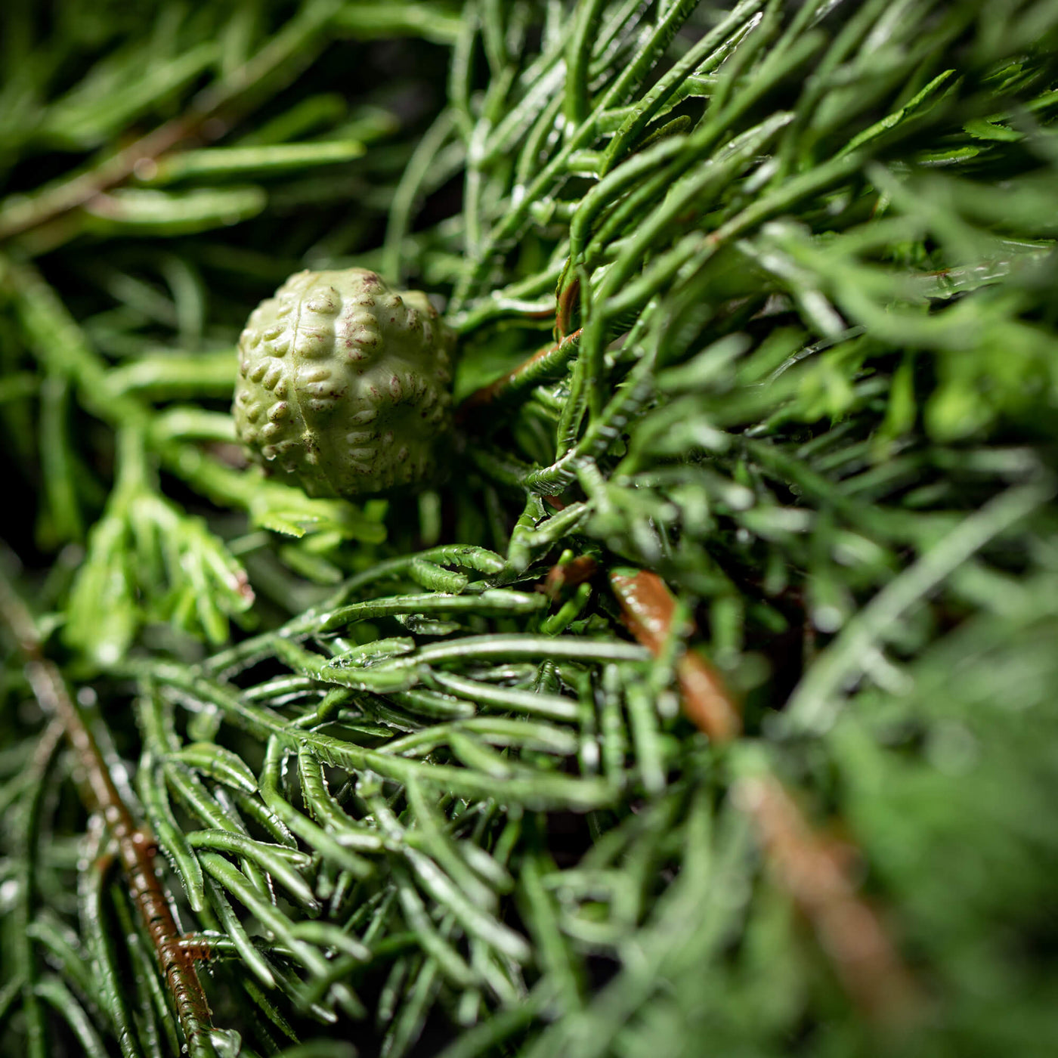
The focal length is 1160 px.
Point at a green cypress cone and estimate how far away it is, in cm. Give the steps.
Pixel: (345, 384)
Edge pixels: (298, 272), (391, 490)
Size in the image = sqrt((391 - 298)^2 + (490 - 272)^2) = 237 px
Real size ≈ 1.5 cm
Distance from the camera = focal length * real size / size in the image = 1160 * 1.5 / 237 = 7.3 cm
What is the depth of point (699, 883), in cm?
4.9
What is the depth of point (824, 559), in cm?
5.2
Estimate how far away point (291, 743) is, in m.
0.070
